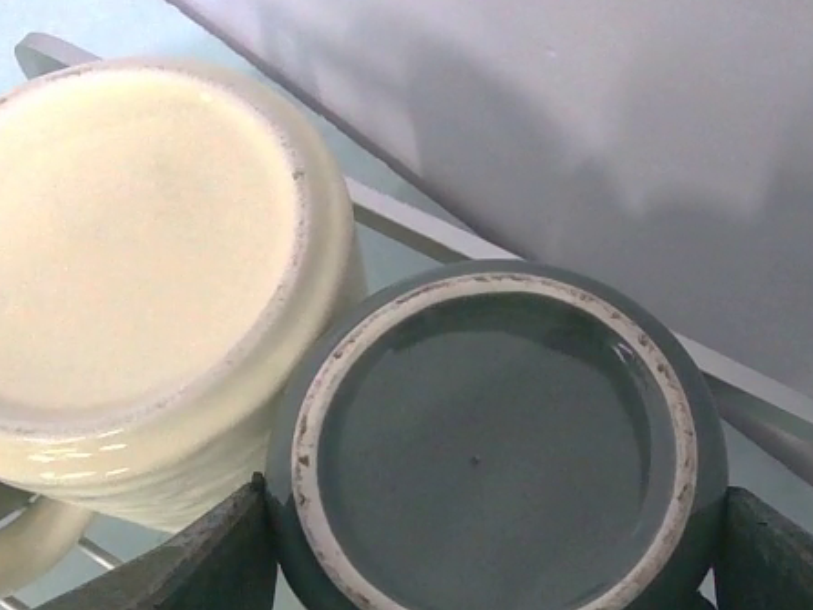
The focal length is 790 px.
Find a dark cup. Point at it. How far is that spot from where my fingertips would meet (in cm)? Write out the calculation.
Where the fingertips would meet: at (499, 502), depth ≈ 14.9 cm
Dark cup: at (498, 450), depth ≈ 13.0 cm
Forward = object depth − fingertip depth = 13.0 − 14.9 = -1.9 cm
Right of the fingertips ≈ 0.0 cm
Down from the fingertips ≈ -1.1 cm
Straight-line distance = √(forward² + right² + down²) = √((-1.9)² + 0.0² + (-1.1)²) = 2.2 cm
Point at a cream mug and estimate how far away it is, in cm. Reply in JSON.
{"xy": [112, 266], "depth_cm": 15.6}
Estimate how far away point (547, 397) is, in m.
0.13
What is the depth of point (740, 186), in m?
0.20
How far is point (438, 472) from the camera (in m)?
0.13
